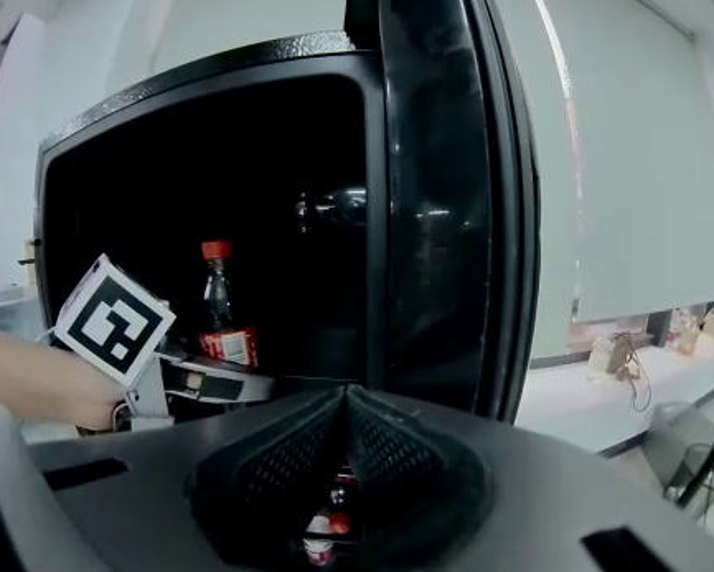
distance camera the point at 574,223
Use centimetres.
72.7
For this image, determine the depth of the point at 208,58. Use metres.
0.103
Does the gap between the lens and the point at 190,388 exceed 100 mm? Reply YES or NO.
YES
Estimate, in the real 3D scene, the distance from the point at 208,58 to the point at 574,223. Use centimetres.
108.8
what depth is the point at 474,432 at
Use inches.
2.8
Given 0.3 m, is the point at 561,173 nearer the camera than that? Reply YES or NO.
NO
